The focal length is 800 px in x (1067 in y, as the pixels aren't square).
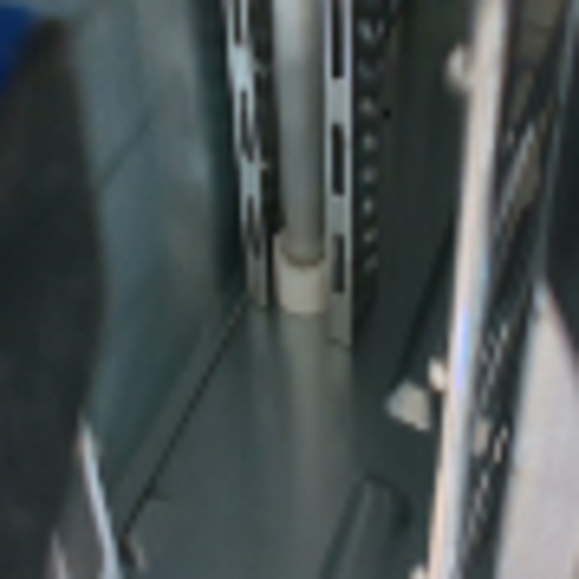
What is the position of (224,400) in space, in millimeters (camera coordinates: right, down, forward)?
(-16, 21, 200)

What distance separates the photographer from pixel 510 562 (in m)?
0.13

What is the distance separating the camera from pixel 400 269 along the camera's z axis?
0.22m

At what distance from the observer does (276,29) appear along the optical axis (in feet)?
0.58

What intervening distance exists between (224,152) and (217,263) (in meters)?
0.02

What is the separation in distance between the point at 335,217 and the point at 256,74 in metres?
0.03

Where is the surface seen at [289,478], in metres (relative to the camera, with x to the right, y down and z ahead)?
(0.000, 0.033, 0.187)

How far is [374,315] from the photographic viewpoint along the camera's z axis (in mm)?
211

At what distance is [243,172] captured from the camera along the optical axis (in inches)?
7.84

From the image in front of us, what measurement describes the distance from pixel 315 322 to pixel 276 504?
42 millimetres

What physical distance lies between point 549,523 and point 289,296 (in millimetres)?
101

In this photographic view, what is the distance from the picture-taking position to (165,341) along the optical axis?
189mm

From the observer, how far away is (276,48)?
18.0cm

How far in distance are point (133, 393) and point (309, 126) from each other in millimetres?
60

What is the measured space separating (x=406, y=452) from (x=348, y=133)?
57mm

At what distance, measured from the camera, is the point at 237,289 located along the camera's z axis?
0.22 metres

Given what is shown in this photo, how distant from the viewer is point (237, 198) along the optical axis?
0.21 metres

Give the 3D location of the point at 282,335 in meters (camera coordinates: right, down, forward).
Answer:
(-0.002, 0.009, 0.210)
